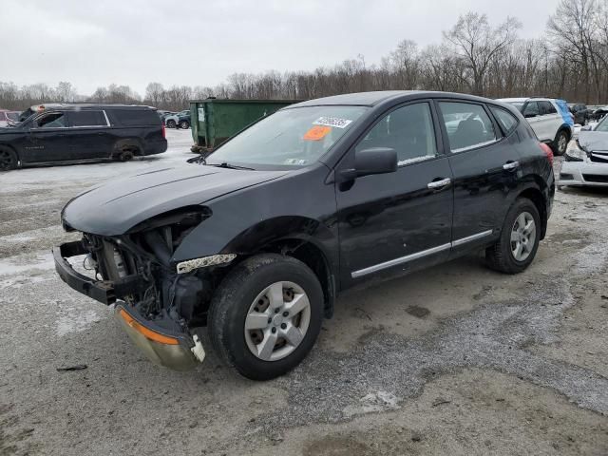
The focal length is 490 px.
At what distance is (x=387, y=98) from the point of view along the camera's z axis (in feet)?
12.0

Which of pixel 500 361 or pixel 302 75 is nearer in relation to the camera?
pixel 500 361

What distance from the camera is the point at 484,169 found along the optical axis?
407 centimetres

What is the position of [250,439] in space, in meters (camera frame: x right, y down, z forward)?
(-0.27, 1.07, 2.47)

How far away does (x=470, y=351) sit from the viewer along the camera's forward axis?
10.7 ft

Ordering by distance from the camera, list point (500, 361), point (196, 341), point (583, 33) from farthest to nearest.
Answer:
point (583, 33) → point (500, 361) → point (196, 341)

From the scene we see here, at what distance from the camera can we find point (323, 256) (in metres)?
3.12

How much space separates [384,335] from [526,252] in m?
2.02

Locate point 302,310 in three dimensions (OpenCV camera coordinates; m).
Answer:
(-0.01, 0.50, 2.99)

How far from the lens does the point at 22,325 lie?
148 inches

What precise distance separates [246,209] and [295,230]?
35 centimetres

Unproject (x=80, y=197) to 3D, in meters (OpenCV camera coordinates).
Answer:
(-1.54, -0.21, 3.36)

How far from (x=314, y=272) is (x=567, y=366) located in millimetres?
1692

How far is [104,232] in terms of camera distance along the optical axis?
265 centimetres

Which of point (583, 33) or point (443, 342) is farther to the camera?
point (583, 33)

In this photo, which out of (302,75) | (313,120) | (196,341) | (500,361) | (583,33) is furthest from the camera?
(302,75)

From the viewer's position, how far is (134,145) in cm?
1499

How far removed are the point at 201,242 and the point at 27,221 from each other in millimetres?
5834

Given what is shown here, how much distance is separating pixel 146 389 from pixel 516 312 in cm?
281

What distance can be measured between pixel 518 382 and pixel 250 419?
62.4 inches

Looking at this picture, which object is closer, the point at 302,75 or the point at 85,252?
the point at 85,252

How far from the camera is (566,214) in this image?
7234 millimetres

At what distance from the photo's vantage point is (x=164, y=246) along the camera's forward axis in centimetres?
272
